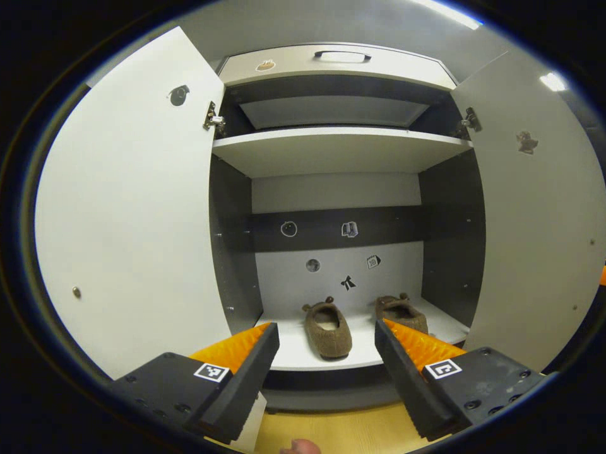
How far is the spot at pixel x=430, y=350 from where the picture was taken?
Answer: 7.5 centimeters from the camera.
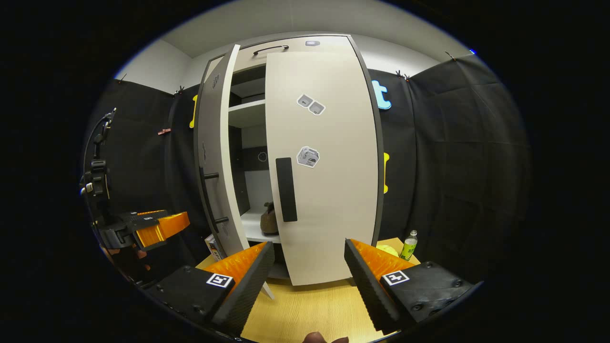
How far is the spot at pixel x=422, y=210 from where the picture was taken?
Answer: 86.9 centimeters from the camera.
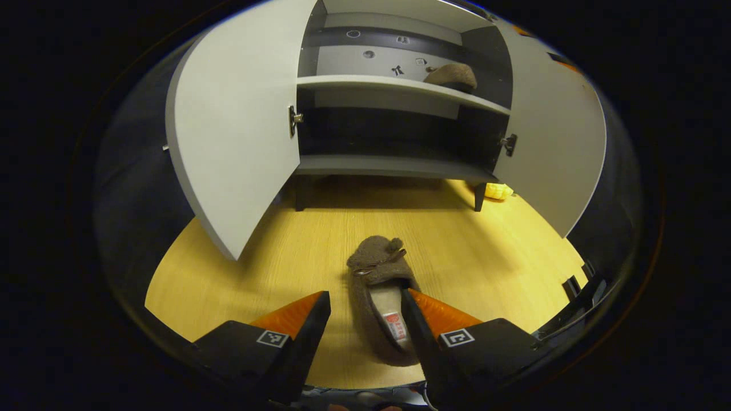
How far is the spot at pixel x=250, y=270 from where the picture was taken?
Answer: 26.3 centimeters from the camera.
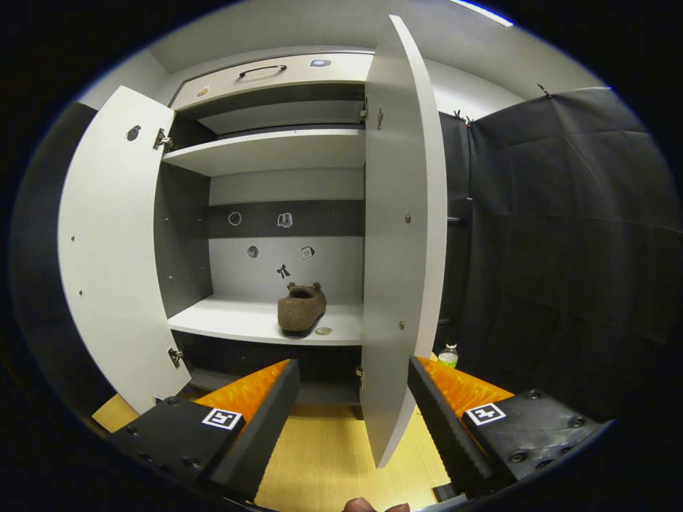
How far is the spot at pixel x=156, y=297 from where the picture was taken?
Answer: 36.9 centimeters from the camera.
